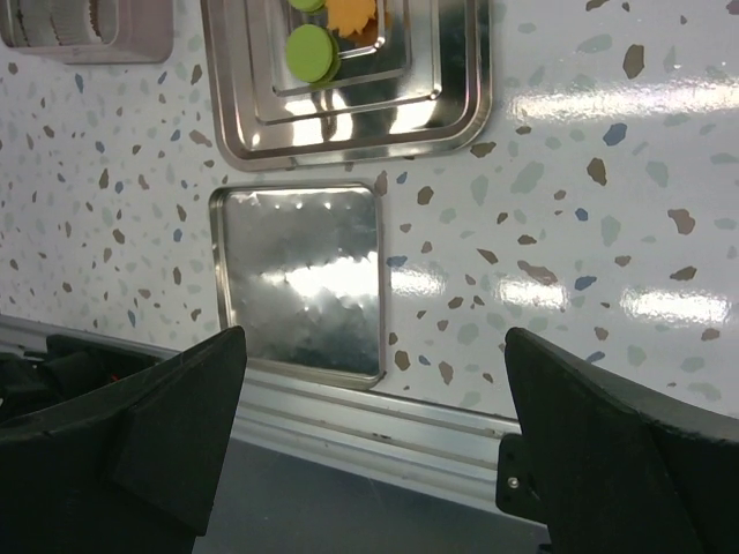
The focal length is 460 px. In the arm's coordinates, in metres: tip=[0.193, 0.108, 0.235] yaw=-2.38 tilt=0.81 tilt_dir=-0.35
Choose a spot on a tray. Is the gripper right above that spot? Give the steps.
Tray: pixel (409, 95)
Where the gripper would land: (502, 261)
Offset right in the picture ≈ -0.075 m
Offset up in the picture ≈ 0.128 m
Picture right, in the arm's axes = (cos(yaw), sin(yaw)) = (cos(-2.38), sin(-2.38)) = (-0.724, -0.690)
Picture up, in the arm's axes = (-sin(yaw), cos(yaw)) = (0.690, -0.724)
Move = offset right × picture right + offset up × picture up = -0.075 × (-0.724, -0.690) + 0.128 × (0.690, -0.724) = (0.143, -0.041) m
Target = tip + move = (0.193, 0.108) + (0.143, -0.041) = (0.336, 0.067) m
Distance to move = √(0.143² + (-0.041)²) = 0.149 m
Lined up (within 0.02 m)? 0.149 ≥ 0.02, so no
